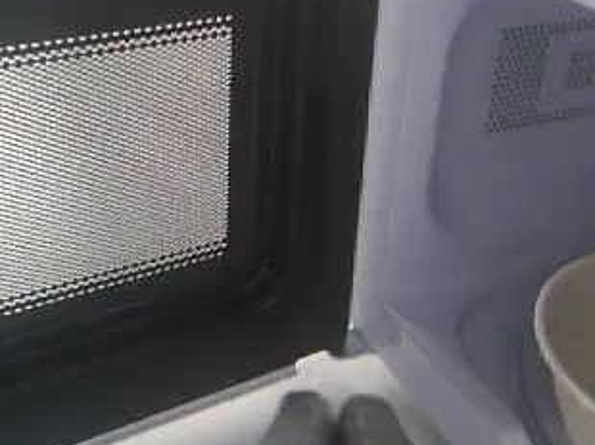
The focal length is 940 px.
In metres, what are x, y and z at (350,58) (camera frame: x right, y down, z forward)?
(0.022, -0.069, 0.397)

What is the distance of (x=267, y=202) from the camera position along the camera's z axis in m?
0.445

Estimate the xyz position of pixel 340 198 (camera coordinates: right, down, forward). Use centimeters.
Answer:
(2.0, -1.1, 43.3)

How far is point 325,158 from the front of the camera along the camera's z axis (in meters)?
0.423

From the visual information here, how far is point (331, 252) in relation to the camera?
450 millimetres

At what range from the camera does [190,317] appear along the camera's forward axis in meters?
0.455

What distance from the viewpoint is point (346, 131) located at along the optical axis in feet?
1.359

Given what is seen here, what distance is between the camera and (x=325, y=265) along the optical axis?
17.91 inches

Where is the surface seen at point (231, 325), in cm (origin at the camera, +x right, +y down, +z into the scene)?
(-3.2, 5.0, 46.4)

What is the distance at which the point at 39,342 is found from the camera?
0.419m

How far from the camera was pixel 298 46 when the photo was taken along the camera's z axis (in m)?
0.396

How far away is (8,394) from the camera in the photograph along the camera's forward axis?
413mm
